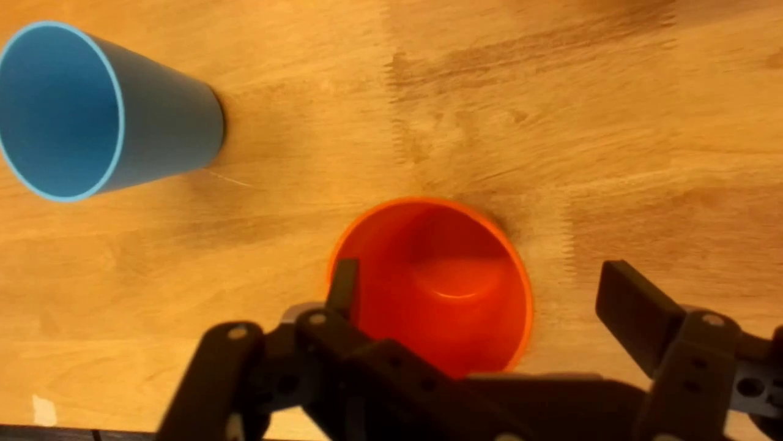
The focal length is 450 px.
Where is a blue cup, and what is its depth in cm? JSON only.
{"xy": [101, 117], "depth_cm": 25.4}
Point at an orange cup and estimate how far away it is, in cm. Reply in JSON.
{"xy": [444, 297], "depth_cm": 24.3}
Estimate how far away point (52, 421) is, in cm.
35.3
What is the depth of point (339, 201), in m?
0.257
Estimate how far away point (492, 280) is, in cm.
23.5
